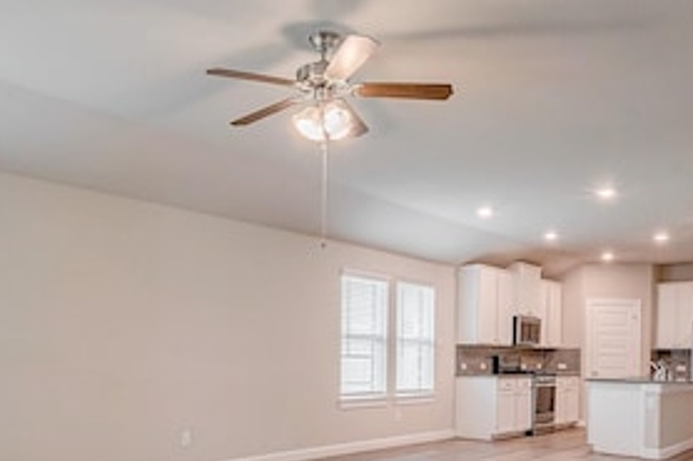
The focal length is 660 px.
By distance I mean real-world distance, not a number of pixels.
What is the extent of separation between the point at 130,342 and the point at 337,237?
3.18 metres

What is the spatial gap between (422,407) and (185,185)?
5188mm

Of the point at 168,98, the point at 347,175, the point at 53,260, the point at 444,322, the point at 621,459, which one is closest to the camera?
the point at 168,98

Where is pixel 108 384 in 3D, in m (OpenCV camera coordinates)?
(-2.09, 1.35, 5.40)

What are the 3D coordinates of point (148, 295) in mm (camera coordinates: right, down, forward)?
(-1840, 609, 5870)

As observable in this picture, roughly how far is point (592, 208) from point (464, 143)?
296 centimetres

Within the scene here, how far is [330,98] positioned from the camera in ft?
12.1

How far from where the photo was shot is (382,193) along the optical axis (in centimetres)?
688

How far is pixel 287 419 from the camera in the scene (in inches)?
281

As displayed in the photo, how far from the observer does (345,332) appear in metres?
8.18

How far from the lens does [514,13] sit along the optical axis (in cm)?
349

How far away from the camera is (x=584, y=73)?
4.22 metres

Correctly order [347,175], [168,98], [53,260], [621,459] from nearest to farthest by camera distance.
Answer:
[168,98], [53,260], [347,175], [621,459]

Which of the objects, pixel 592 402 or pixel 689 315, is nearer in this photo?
pixel 592 402

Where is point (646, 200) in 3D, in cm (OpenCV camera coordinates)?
(306, -22, 746)

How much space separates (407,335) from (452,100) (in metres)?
5.33

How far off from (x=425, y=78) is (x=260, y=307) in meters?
3.58

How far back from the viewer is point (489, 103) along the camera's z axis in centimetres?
464

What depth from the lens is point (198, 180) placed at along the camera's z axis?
578 cm

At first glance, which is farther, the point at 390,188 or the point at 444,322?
the point at 444,322

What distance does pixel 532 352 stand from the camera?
1192 centimetres

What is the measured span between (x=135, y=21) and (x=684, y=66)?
9.91ft

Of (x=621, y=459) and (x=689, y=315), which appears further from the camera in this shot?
(x=689, y=315)
